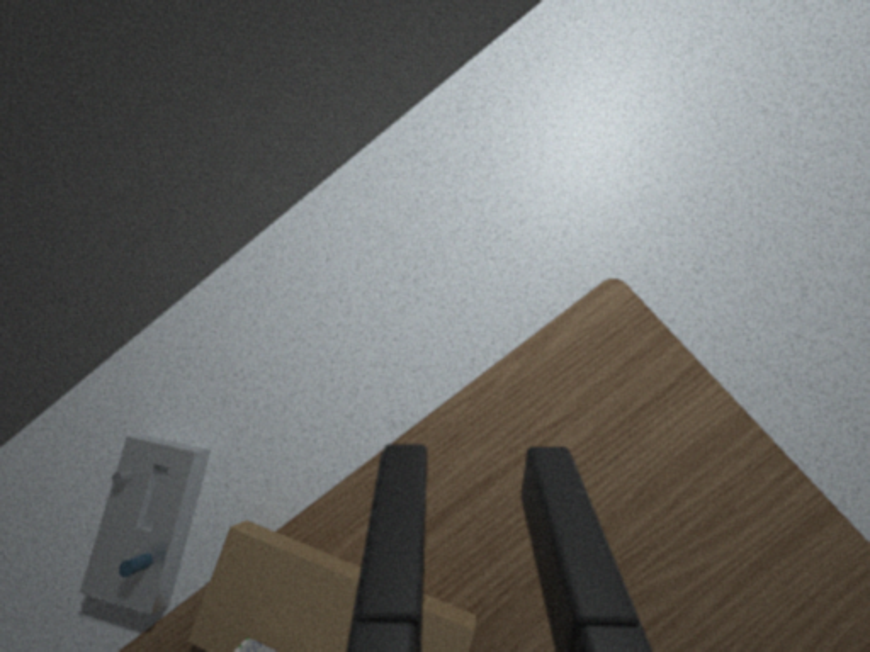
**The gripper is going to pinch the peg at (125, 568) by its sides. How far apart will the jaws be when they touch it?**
Around 0.8 cm

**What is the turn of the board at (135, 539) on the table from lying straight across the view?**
Around 80 deg

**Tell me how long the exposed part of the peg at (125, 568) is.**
Around 1.2 cm

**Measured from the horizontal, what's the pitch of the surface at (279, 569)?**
Around 0 deg

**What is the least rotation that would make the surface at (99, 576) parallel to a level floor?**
Around 0 deg

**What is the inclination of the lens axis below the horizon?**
Around 76 deg

